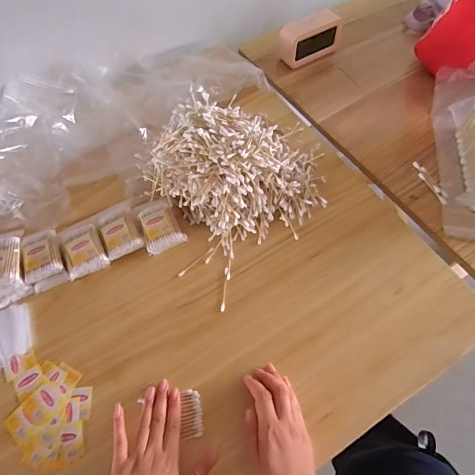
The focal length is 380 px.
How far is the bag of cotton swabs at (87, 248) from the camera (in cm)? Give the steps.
Edges: (73, 229), (91, 273)
Real size ≈ 7.5 cm
Apparent size = √((91 − 73)² + (273 − 229)²) = 48 px
Distance = focal length × real size ÷ apparent size = 380 × 7.5 ÷ 48 = 59.4 cm
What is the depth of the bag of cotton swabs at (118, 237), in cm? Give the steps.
Edges: (102, 217), (119, 258)
Real size ≈ 7.2 cm
Apparent size = √((119 − 102)² + (258 − 217)²) = 44 px
Distance = focal length × real size ÷ apparent size = 380 × 7.2 ÷ 44 = 62.2 cm
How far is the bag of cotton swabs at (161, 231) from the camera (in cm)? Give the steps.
Edges: (147, 204), (168, 249)
Real size ≈ 8.1 cm
Apparent size = √((168 − 147)² + (249 − 204)²) = 50 px
Distance = focal length × real size ÷ apparent size = 380 × 8.1 ÷ 50 = 61.6 cm
